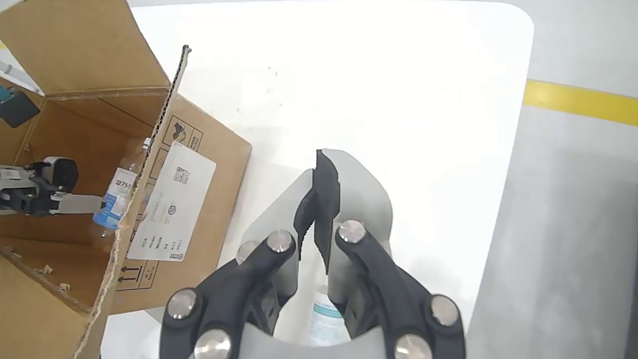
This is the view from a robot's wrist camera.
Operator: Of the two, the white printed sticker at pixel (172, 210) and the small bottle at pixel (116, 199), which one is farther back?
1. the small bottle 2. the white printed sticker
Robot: 1.
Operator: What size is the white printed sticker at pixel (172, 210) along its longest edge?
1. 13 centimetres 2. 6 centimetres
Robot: 1.
